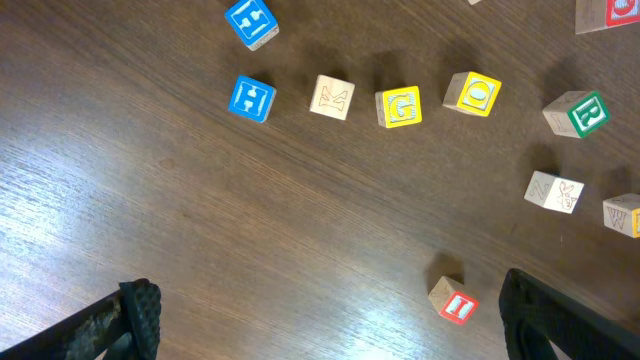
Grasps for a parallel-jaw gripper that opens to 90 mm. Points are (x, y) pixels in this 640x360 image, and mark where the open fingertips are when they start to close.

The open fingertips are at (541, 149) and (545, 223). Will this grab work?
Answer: Yes

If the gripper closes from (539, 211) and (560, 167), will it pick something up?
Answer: Yes

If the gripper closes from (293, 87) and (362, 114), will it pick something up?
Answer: Yes

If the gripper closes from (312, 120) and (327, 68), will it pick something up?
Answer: Yes

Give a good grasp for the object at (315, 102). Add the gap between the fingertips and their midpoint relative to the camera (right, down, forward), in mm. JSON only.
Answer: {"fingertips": [[301, 89], [358, 105]], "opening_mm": 52, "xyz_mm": [8, -73, 287]}

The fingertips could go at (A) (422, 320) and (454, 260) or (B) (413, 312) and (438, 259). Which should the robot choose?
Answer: A

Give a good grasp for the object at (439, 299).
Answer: [[438, 320], [466, 270]]

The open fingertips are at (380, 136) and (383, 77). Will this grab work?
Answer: Yes

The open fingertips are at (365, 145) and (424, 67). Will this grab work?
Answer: Yes

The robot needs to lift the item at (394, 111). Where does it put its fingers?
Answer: [[364, 111], [423, 101]]

